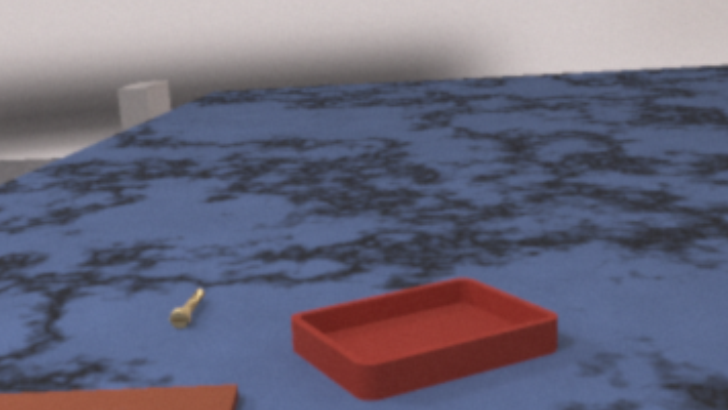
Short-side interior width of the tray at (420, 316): 5.0 centimetres
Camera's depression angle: 13°
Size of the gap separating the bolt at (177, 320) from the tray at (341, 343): 4.7 centimetres
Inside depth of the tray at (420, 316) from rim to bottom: 0.9 centimetres
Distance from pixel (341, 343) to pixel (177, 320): 6.9 centimetres
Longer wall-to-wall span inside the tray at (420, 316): 7.0 centimetres
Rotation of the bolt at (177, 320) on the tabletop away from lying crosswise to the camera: 85°
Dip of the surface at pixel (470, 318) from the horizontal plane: 1°
